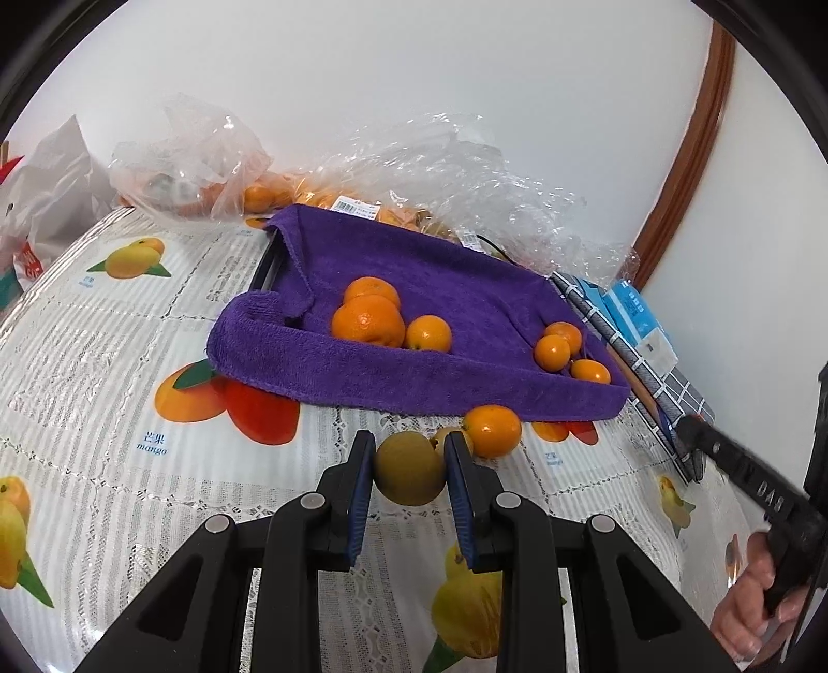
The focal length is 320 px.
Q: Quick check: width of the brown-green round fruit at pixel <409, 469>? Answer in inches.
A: 1 in.
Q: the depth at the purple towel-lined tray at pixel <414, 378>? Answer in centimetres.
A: 17 cm.
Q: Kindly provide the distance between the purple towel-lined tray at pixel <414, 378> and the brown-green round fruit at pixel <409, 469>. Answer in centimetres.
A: 7 cm.
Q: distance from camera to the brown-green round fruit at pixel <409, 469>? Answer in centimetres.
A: 10 cm.
